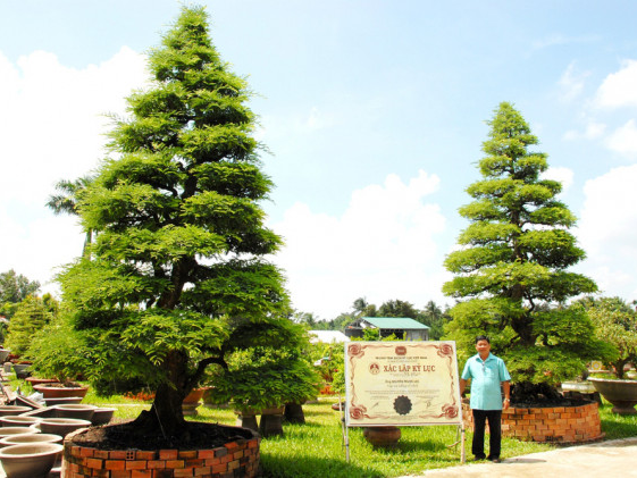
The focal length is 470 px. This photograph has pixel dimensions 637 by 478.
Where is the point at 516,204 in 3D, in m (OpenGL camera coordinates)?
(4.23, 0.73, -10.08)

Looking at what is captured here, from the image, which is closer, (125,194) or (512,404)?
(125,194)

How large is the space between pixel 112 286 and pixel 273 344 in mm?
2018

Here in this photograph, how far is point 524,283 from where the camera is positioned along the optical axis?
9068 mm

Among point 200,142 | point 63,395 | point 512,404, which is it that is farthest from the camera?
point 63,395

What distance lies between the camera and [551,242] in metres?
9.24

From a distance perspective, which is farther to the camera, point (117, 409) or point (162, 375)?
point (117, 409)

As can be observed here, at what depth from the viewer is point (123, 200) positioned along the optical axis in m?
5.65

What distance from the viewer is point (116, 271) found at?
540 cm

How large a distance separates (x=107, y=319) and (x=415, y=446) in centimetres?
483

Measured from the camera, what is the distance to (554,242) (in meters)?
9.32

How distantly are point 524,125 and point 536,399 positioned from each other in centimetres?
587

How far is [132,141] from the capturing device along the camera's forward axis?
6.39 meters

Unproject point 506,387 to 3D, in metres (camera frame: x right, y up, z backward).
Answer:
(2.43, -1.92, -6.07)

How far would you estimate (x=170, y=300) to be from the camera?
5.85m

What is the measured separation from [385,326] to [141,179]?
150 feet

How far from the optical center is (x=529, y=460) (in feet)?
20.1

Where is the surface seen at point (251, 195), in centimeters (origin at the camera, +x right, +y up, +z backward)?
(-92, 59, -637)

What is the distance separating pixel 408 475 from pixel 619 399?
8174 millimetres

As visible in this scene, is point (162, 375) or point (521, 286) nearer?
point (162, 375)

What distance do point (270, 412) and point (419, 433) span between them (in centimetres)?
269

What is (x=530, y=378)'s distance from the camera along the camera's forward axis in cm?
832

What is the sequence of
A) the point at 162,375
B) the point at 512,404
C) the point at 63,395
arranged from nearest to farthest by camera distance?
the point at 162,375 < the point at 512,404 < the point at 63,395
